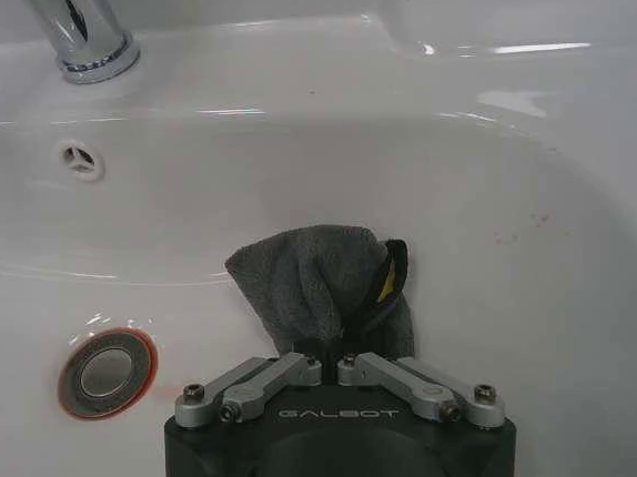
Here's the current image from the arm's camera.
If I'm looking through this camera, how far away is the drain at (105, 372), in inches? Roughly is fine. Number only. 11
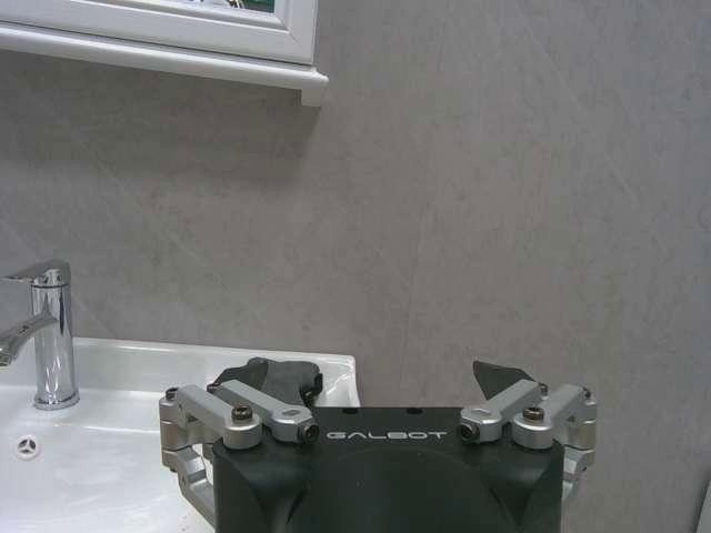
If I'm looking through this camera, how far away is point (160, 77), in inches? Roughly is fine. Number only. 23
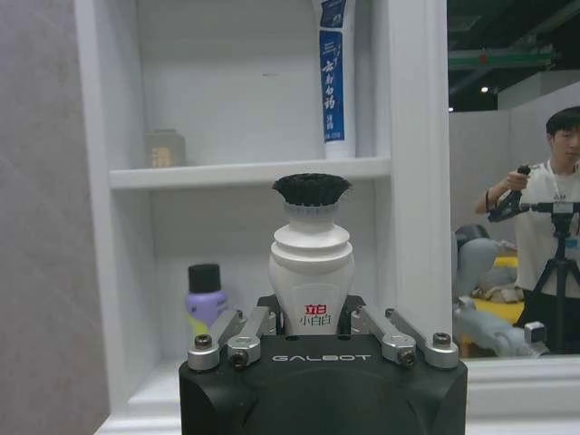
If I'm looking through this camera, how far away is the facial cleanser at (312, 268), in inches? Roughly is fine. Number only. 7
